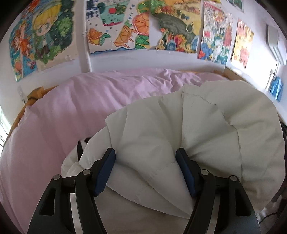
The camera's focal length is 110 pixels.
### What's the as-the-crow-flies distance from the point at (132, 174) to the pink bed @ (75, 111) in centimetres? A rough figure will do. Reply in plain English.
21 centimeters

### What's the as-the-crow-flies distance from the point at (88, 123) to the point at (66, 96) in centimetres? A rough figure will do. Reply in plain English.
13 centimeters

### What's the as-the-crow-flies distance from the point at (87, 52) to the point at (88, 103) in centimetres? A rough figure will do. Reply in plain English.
29 centimeters

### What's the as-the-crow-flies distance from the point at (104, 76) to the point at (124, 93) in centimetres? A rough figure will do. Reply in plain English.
12 centimeters

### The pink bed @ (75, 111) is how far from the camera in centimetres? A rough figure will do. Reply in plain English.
About 23 centimeters.

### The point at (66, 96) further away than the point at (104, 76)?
no

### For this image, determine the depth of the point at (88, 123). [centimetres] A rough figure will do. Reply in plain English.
The point at (88, 123) sits about 22 centimeters away.

